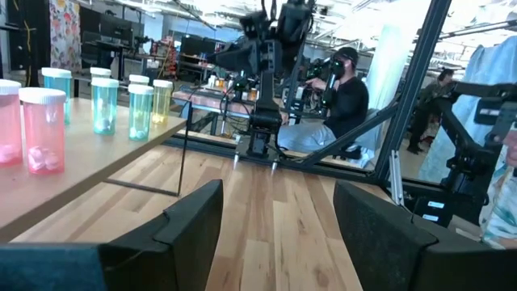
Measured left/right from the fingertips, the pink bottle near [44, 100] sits 160mm left.
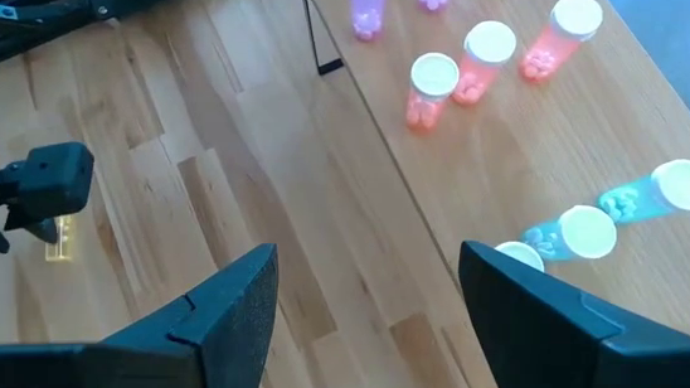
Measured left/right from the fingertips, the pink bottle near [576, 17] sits 126mm right.
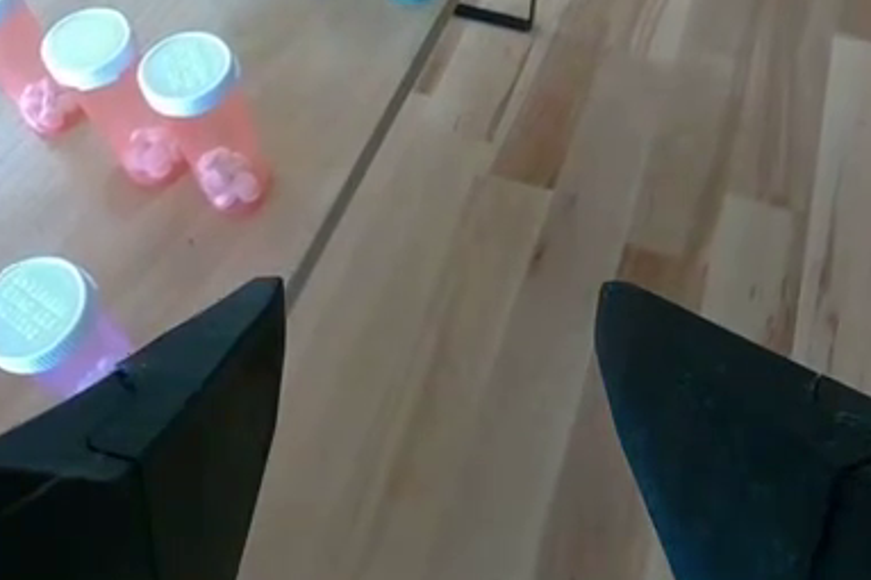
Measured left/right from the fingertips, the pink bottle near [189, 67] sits 65mm left.
